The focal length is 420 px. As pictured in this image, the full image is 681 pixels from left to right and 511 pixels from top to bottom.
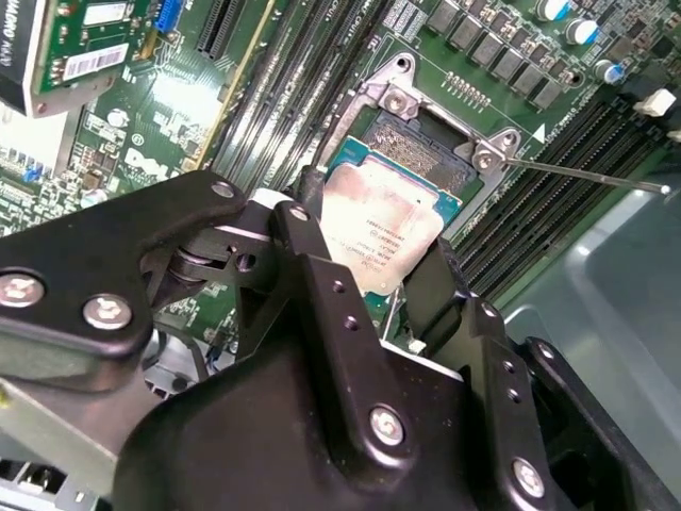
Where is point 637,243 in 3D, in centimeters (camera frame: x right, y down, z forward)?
(13.1, -0.4, 18.3)

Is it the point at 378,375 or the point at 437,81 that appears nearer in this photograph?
the point at 378,375

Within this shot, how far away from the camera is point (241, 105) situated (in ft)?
0.581

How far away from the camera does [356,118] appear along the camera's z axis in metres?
0.180

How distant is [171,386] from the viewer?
0.297 m

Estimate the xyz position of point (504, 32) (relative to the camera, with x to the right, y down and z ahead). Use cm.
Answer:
(6.4, -8.4, 16.0)

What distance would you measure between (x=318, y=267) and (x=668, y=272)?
0.152 m

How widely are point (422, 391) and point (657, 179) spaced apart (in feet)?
0.570

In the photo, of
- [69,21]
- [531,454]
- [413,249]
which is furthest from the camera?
[413,249]

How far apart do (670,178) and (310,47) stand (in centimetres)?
16.5

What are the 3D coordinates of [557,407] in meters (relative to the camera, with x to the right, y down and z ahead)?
(0.055, 0.039, 0.105)

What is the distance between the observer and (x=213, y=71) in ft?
0.571

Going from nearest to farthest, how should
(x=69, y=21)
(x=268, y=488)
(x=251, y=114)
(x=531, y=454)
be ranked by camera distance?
(x=268, y=488) < (x=531, y=454) < (x=69, y=21) < (x=251, y=114)

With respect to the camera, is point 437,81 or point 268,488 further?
point 437,81

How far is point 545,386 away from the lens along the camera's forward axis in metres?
0.110

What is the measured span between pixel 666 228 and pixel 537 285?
62mm

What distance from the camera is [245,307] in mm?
112

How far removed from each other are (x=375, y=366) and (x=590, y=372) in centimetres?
13.9

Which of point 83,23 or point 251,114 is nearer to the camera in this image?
point 83,23

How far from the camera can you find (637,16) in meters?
0.156

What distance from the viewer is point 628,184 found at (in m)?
0.131

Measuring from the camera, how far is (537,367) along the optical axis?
0.113m

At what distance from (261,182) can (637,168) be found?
0.556 feet
